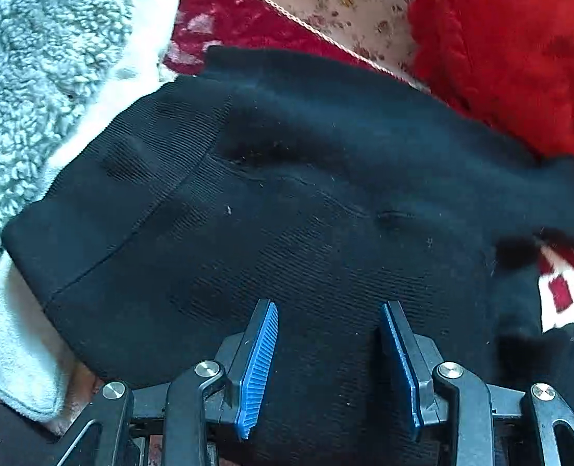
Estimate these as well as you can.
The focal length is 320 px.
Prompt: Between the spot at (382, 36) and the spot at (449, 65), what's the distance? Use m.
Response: Around 0.115 meters, point to point.

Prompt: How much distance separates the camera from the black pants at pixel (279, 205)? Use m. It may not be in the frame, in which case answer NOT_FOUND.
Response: Around 0.154 meters.

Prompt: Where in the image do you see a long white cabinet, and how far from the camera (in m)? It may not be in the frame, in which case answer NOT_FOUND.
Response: NOT_FOUND

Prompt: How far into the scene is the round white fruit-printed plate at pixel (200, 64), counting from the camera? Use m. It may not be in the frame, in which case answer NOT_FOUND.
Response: NOT_FOUND

